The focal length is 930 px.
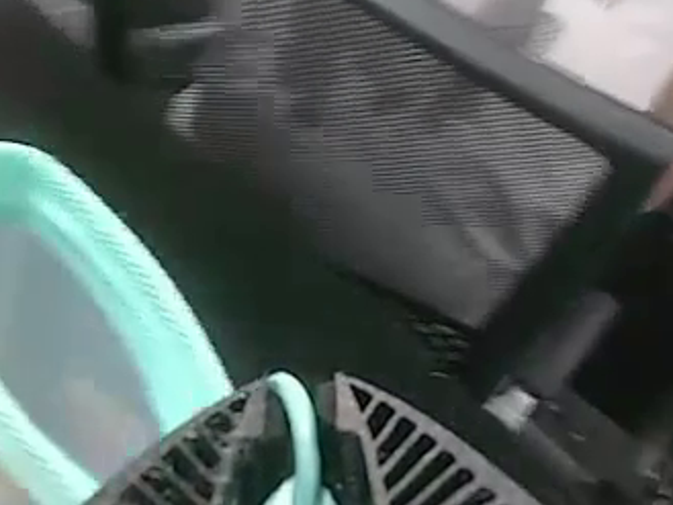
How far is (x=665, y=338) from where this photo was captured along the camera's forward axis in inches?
77.53

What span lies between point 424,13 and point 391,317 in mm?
176

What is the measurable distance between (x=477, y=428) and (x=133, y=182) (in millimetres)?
243

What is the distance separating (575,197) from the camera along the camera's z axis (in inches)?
23.58

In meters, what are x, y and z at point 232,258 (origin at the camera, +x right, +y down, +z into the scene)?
(-0.060, 0.004, 0.535)

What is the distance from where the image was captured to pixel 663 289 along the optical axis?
195.7 centimetres

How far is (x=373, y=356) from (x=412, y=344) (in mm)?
33

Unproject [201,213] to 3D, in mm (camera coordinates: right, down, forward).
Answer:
(-80, -23, 554)

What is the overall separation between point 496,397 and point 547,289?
144 mm

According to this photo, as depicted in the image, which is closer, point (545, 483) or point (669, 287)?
point (545, 483)

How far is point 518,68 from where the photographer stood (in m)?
0.51

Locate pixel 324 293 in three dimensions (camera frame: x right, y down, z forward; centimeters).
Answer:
(-0.7, 2.4, 54.6)

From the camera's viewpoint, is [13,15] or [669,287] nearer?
[13,15]

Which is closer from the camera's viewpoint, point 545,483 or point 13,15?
point 545,483

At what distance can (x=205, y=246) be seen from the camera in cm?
53.3

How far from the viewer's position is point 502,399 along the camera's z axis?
2.608ft

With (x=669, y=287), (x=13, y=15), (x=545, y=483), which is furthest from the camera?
(x=669, y=287)

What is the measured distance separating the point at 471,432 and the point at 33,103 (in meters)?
0.32

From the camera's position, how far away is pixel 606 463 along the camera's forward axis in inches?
72.03

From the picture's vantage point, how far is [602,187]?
58.1 cm

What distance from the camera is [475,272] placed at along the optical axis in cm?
71.8

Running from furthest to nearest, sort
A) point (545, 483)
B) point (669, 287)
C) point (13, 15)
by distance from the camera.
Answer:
point (669, 287) > point (13, 15) > point (545, 483)

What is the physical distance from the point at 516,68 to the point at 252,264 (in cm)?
18.5
